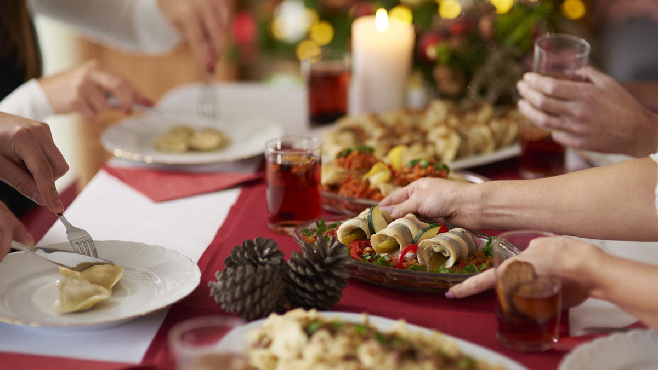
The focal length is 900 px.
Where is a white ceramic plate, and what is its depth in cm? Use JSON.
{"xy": [153, 126], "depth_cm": 137.8}
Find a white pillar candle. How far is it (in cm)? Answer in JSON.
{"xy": [380, 63], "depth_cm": 145.9}
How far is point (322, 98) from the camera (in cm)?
144.7
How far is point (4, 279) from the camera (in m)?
0.85
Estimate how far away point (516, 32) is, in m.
1.39
